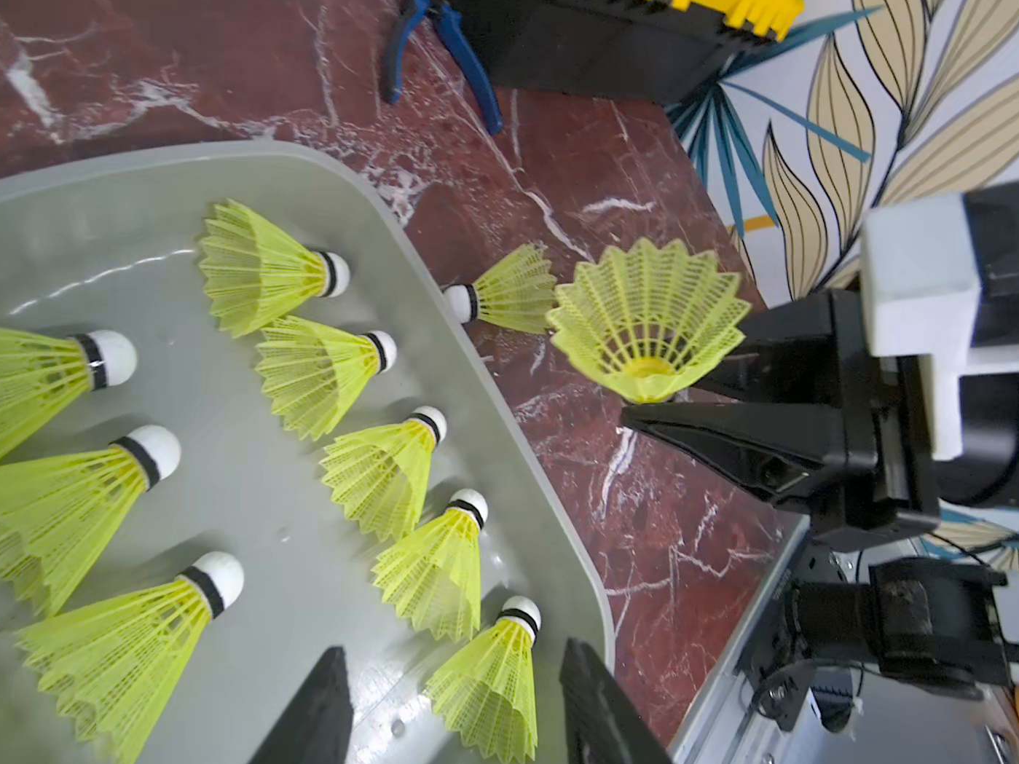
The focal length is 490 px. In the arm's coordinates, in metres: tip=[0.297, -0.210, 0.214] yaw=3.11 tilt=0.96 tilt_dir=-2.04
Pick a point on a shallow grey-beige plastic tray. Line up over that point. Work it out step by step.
Shallow grey-beige plastic tray: at (57, 250)
Going straight down, the gripper lands at: (260, 617)
Gap right in the picture ~ -0.116 m
Gap up in the picture ~ 0.151 m
Picture right, in the arm's axes = (cos(yaw), sin(yaw)) = (cos(3.11), sin(3.11)) = (-1.000, 0.032)
Picture up, in the arm's axes = (-sin(yaw), cos(yaw)) = (-0.032, -1.000)
Move = gap right * picture right + gap up * picture up = -0.116 * (-1.000, 0.032) + 0.151 * (-0.032, -1.000) = (0.111, -0.155) m
New position = tip + move = (0.297, -0.210) + (0.111, -0.155) = (0.408, -0.365) m
Distance to move = sqrt(0.111**2 + (-0.155)**2) = 0.191 m
Already lined up (within 0.02 m)? 0.191 >= 0.02, so no
